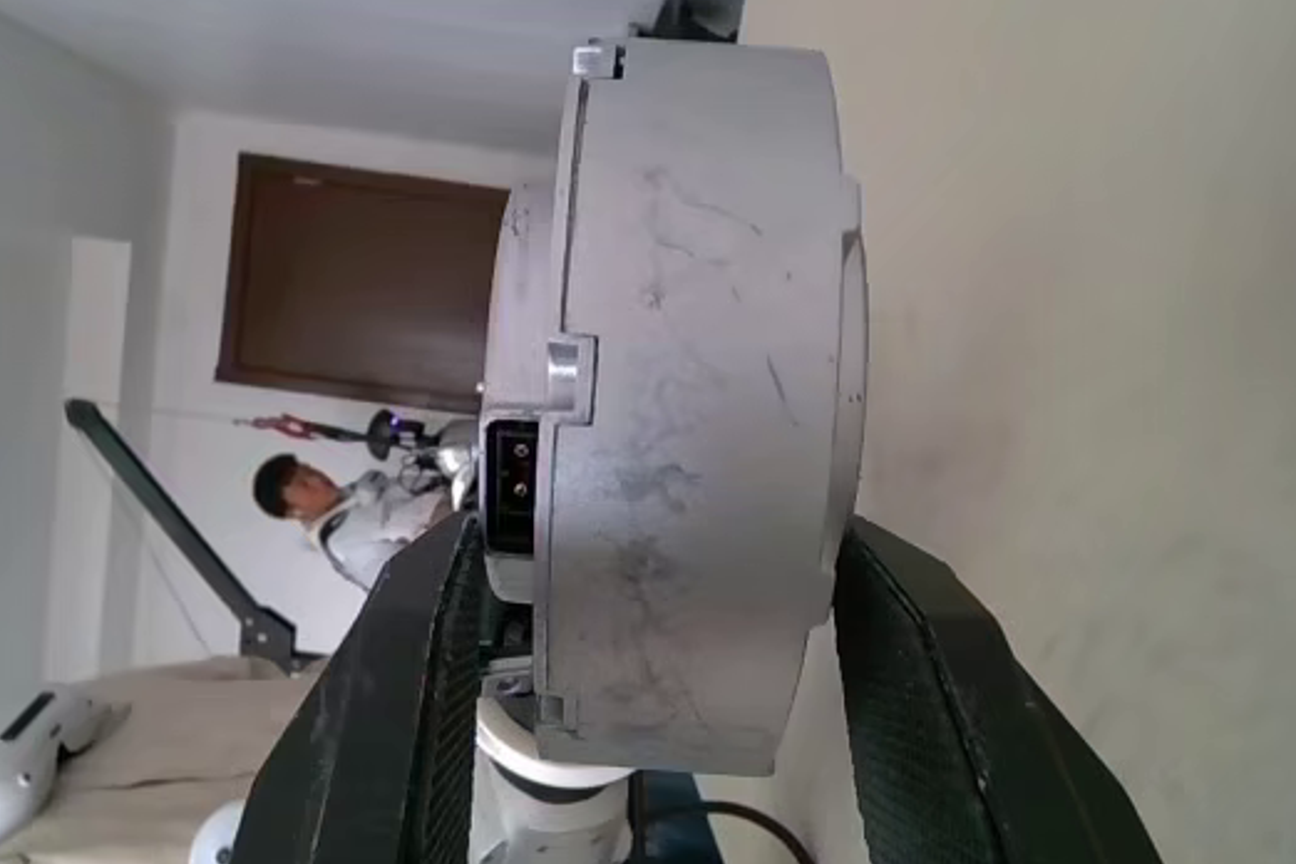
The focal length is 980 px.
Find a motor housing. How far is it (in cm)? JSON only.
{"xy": [686, 505], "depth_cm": 8.4}
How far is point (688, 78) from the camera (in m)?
0.10
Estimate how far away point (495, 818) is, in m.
0.32
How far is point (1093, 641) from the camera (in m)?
0.21
